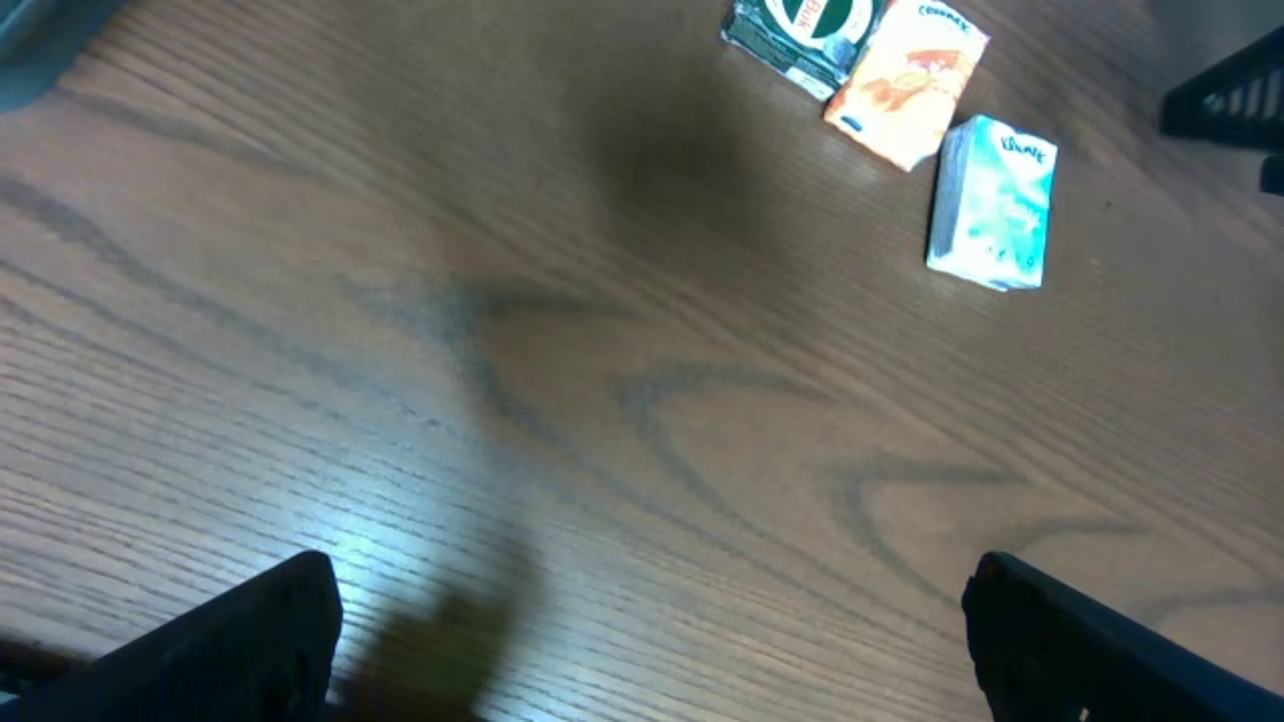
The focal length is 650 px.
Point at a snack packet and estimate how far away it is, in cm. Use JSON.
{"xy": [988, 243], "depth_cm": 30.7}
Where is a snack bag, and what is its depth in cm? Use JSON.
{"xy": [893, 103], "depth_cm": 29.7}
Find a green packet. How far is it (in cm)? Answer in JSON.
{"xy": [805, 37], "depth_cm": 29.1}
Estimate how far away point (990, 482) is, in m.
0.33
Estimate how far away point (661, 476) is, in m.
0.29
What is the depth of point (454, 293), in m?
0.27
